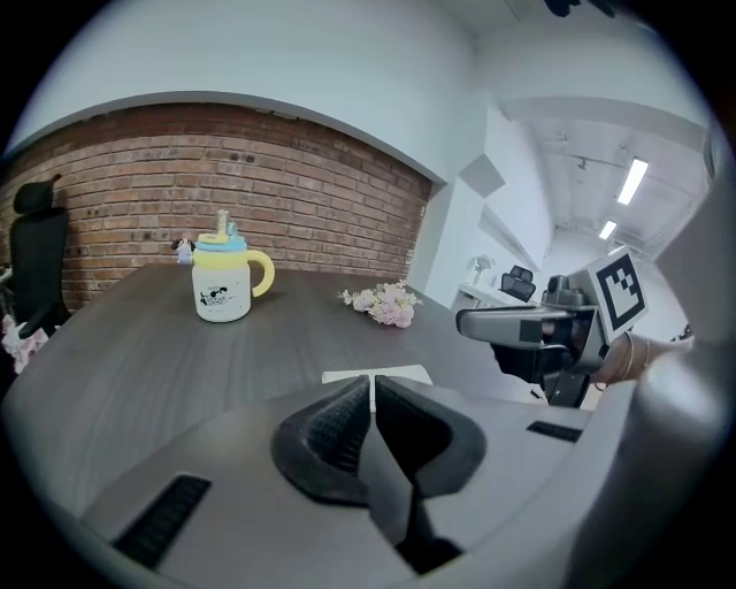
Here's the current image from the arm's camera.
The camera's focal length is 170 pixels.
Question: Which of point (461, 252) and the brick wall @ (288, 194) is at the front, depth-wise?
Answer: The brick wall @ (288, 194).

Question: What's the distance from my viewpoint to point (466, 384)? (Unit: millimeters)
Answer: Roughly 287 mm.

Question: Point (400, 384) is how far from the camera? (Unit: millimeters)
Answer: Roughly 94 mm.

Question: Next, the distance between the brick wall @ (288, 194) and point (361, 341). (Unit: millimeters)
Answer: Roughly 722 mm.

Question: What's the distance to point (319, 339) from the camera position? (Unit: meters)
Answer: Roughly 0.328 m.

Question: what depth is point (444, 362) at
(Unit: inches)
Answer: Roughly 13.5 in.

